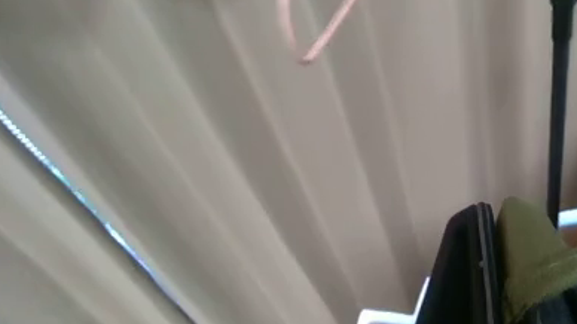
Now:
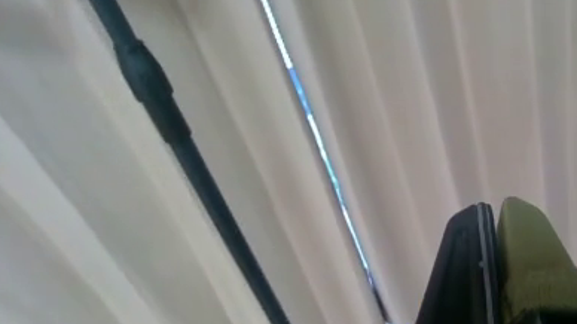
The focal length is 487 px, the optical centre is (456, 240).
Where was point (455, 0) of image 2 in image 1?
[233, 49]
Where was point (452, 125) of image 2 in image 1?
[262, 176]
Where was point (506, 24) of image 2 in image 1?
[298, 68]
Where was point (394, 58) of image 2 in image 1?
[173, 120]
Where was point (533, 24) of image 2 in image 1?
[328, 66]
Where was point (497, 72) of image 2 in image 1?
[300, 115]
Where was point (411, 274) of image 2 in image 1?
[254, 320]
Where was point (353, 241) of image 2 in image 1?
[176, 308]
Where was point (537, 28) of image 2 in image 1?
[334, 69]
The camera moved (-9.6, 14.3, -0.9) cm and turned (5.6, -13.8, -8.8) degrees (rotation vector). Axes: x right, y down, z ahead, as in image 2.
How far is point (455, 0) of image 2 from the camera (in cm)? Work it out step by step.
Match in image 1: (233, 49)
Lens distortion: small
Corrected for the turn = (233, 49) rotated by (-5.6, 13.8, 8.8) degrees = (392, 93)
Parallax in y = 93 - 0 = 93 px
Pixels from centre = 93 - 240 = -147 px
Depth = (focal length * move down - pixels from centre * move ahead) / parallax = (487 * 14.3 - (-147) * (-0.9)) / 93 = (6964.1 - 132.3) / 93 = 6831.8 / 93 = 73.5 cm
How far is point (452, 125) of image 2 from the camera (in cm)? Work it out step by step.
Match in image 1: (262, 176)
Lens distortion: small
Corrected for the turn = (262, 176) rotated by (-5.6, 13.8, 8.8) degrees = (397, 208)
Parallax in y = 208 - 125 = 83 px
Pixels from centre = 208 - 240 = -32 px
Depth = (focal length * move down - pixels from centre * move ahead) / parallax = (487 * 14.3 - (-32) * (-0.9)) / 83 = (6964.1 - 28.8) / 83 = 6935.3 / 83 = 83.6 cm
